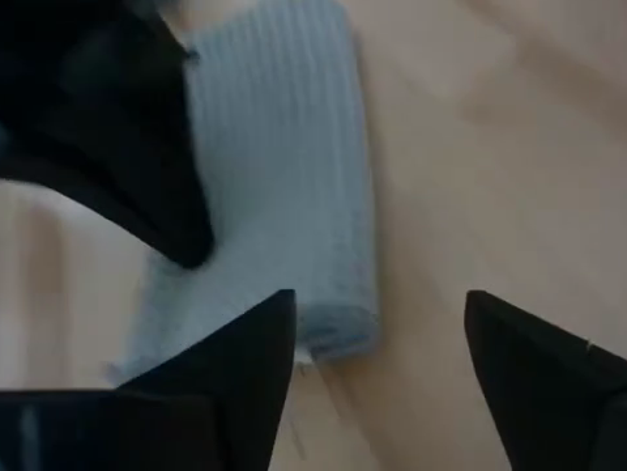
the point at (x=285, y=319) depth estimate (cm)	9.1
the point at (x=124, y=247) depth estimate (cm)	23.1
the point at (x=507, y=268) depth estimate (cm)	13.5
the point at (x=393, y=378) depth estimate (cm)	13.5
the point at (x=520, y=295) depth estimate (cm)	12.9
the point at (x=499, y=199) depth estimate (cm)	14.8
